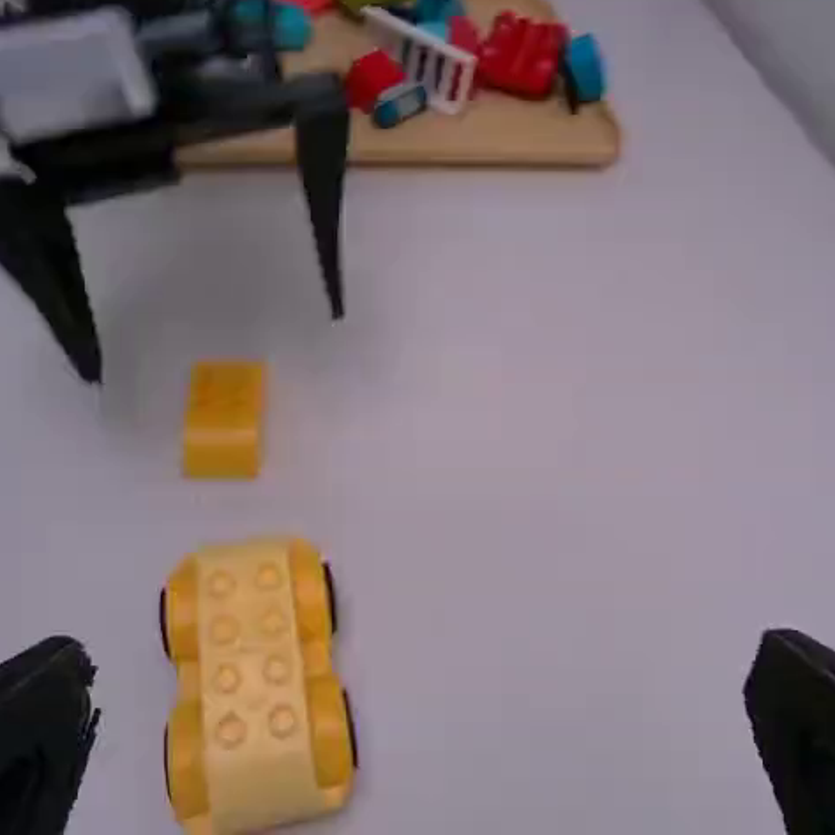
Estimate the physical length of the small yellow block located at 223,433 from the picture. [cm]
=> About 5.3 centimetres
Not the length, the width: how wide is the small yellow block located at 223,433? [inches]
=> About 1.2 inches
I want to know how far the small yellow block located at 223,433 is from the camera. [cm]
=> About 29.4 centimetres
